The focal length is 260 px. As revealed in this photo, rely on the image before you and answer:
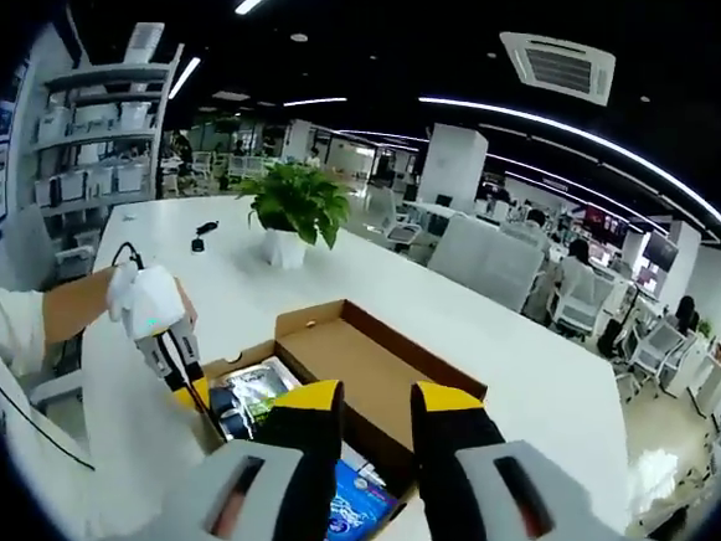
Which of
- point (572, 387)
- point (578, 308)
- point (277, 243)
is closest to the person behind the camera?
point (572, 387)

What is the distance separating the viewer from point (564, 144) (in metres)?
3.220

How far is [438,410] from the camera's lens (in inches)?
3.07

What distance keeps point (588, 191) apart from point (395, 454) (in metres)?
5.968

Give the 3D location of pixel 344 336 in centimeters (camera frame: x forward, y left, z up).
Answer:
(43.9, 2.8, -11.4)

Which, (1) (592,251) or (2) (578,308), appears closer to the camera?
(2) (578,308)

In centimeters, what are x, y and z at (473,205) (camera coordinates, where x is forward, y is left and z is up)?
(511.3, -241.3, 139.2)

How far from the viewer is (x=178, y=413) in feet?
0.912

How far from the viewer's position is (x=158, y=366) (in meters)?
0.225

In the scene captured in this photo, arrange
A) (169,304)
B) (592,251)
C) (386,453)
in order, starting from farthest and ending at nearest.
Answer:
1. (592,251)
2. (386,453)
3. (169,304)

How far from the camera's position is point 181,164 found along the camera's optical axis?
4115 mm

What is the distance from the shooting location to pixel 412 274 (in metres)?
0.992

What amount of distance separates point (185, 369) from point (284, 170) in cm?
59.9

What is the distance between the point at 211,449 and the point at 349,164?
5582mm

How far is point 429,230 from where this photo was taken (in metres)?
4.000

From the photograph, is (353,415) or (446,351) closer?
(353,415)

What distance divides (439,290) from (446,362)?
0.552m

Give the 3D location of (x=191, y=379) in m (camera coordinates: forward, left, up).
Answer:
(0.252, 0.209, -0.134)

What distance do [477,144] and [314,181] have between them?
17.058ft

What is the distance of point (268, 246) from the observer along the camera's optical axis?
795mm

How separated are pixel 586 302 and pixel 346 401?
2542mm

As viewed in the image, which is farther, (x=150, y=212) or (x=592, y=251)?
(x=592, y=251)

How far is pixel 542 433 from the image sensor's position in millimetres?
348
